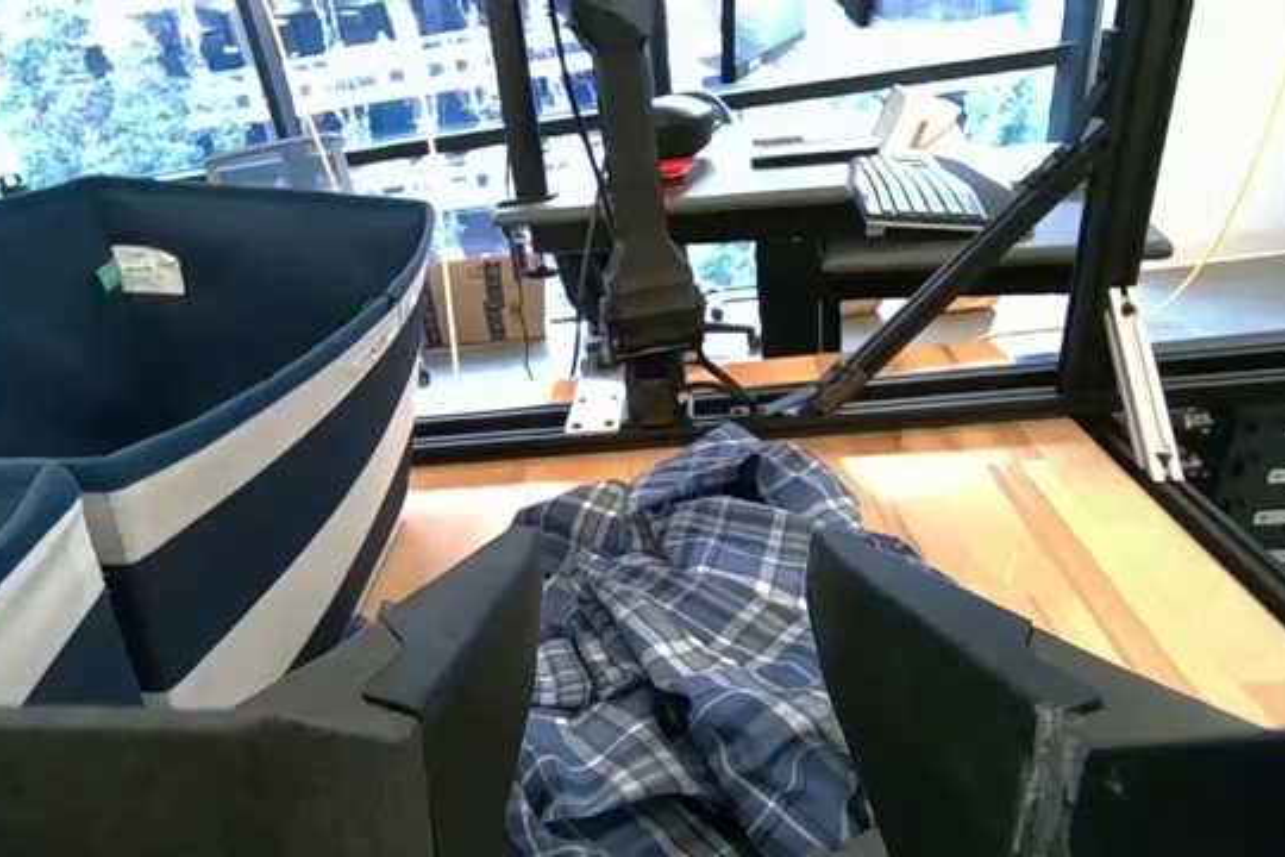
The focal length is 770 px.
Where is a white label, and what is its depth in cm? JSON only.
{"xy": [146, 265], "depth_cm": 55.7}
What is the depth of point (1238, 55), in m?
2.341
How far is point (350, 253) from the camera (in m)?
0.560
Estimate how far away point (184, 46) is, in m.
2.848
